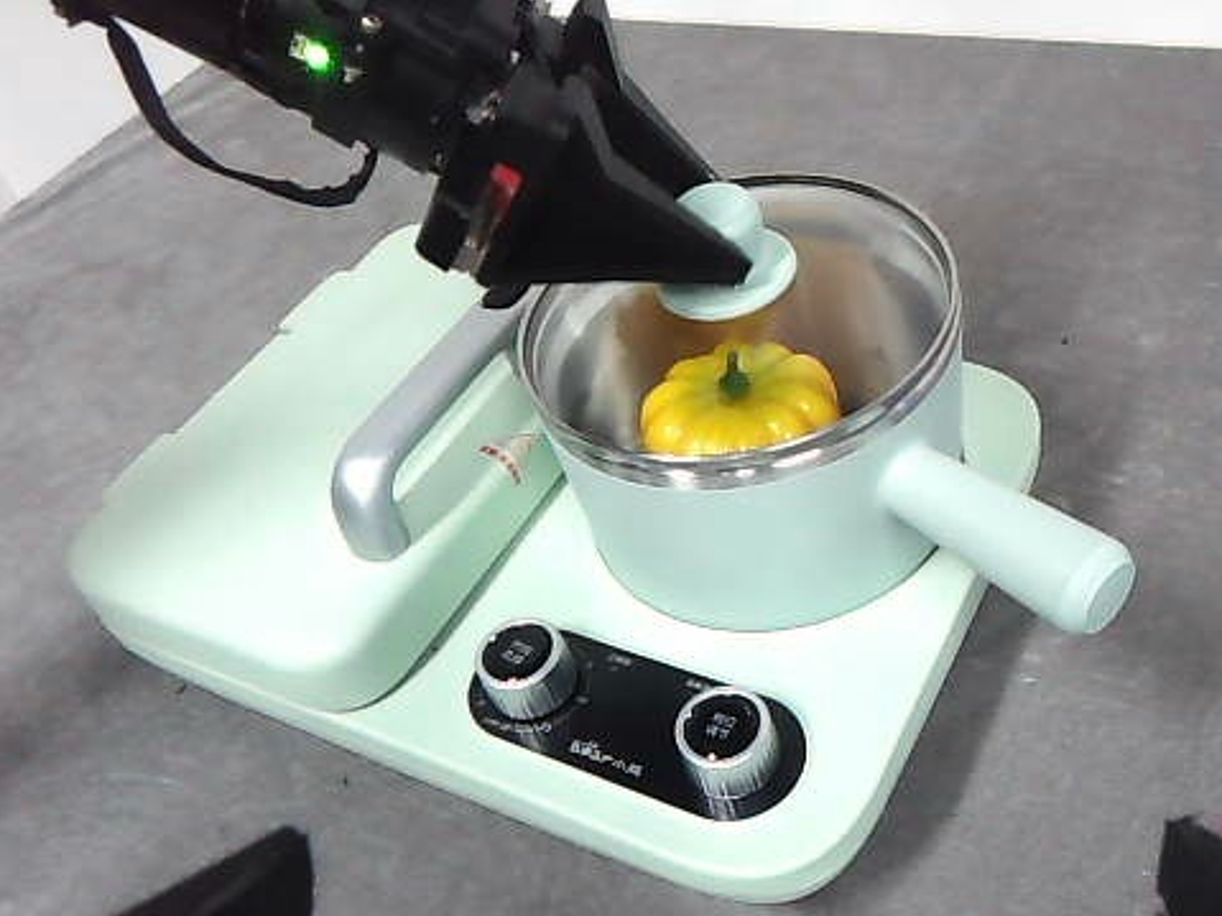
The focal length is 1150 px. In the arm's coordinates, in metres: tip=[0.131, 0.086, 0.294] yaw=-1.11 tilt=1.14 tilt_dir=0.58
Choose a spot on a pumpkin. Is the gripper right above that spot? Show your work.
Pumpkin: pixel (741, 401)
Where the gripper would land: below the picture
Offset right in the picture ≈ -0.037 m
Offset up in the picture ≈ 0.286 m
Picture right, in the arm's axes = (cos(yaw), sin(yaw)) = (cos(-1.11), sin(-1.11)) = (0.445, -0.896)
Picture up, in the arm's axes = (-sin(yaw), cos(yaw)) = (0.896, 0.445)
Move = offset right × picture right + offset up × picture up = -0.037 × (0.445, -0.896) + 0.286 × (0.896, 0.445) = (0.240, 0.160) m
New position = tip + move = (0.131, 0.086) + (0.240, 0.160) = (0.371, 0.246) m
Length of the move = √(0.240² + 0.160²) = 0.288 m
Lined up (within 0.02 m)? 0.288 ≥ 0.02, so no
